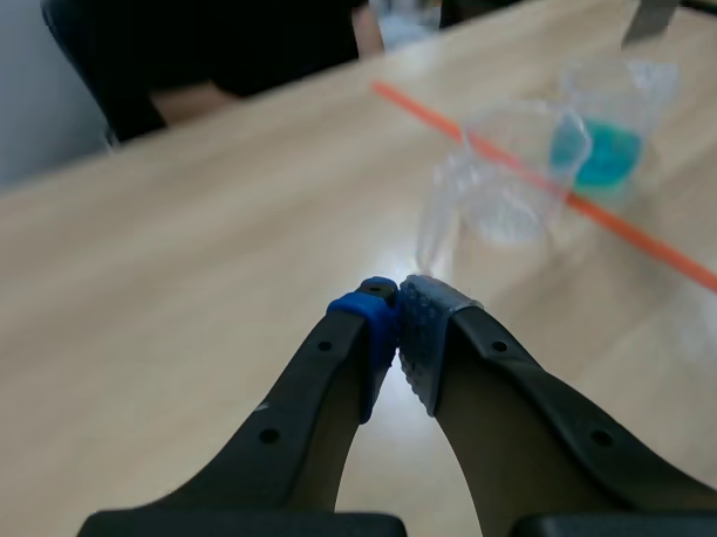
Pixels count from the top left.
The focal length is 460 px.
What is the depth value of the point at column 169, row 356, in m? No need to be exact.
around 0.32 m
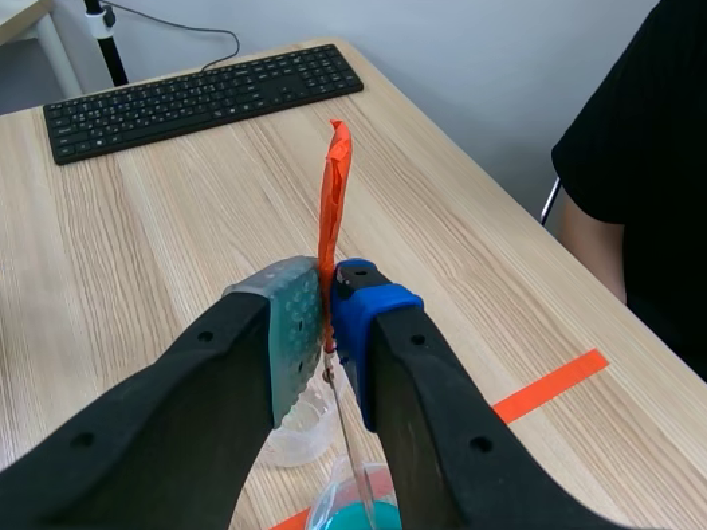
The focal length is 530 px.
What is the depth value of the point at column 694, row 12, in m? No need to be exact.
around 0.46 m
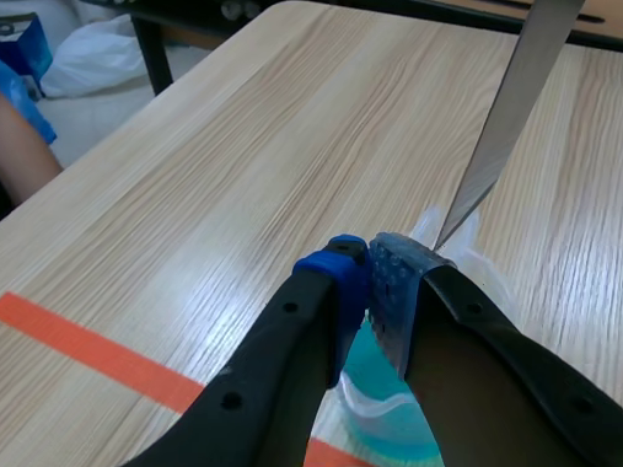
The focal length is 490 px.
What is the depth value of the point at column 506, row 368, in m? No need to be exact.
around 0.07 m
